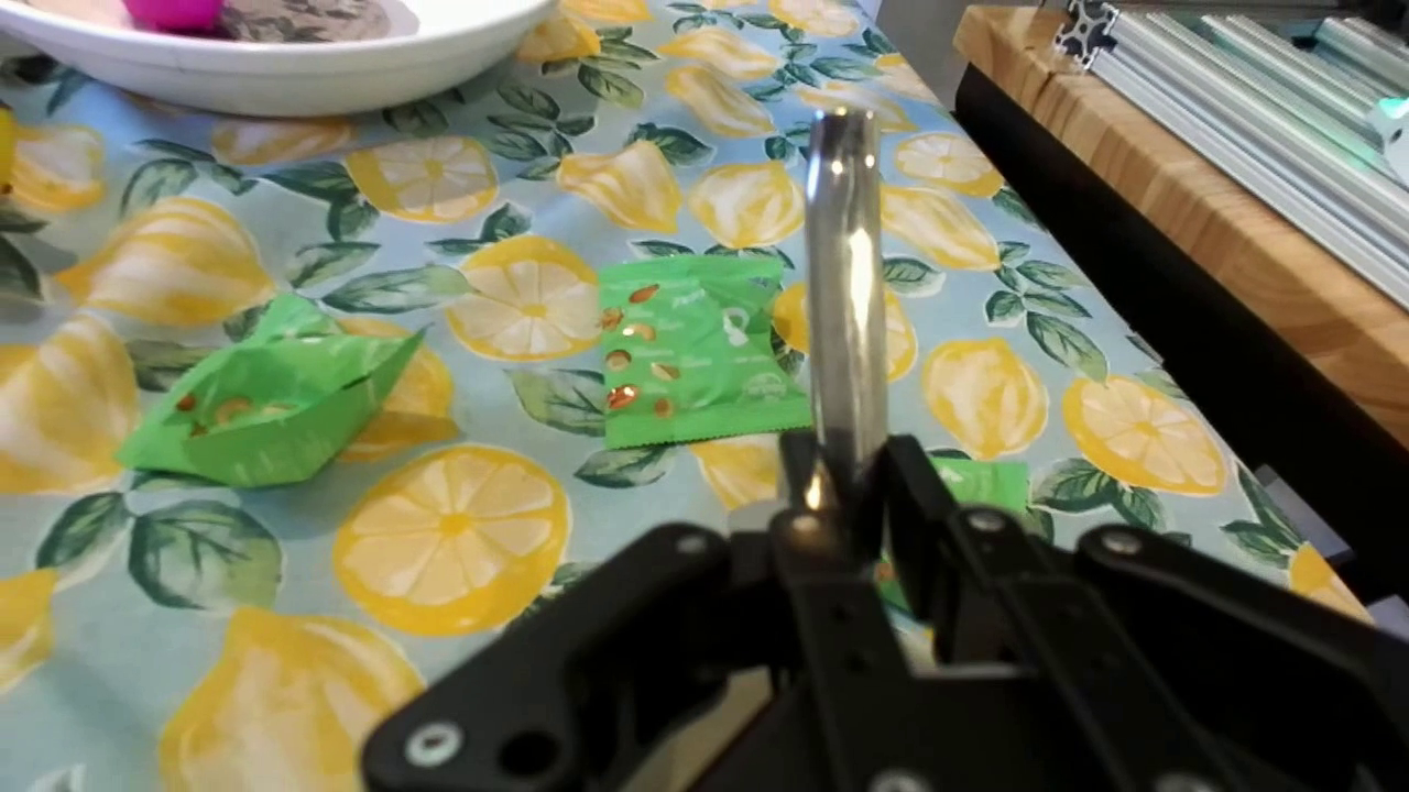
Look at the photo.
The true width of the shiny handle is 0.6 inches.
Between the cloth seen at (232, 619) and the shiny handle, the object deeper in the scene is the cloth.
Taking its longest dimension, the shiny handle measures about 3.1 inches.
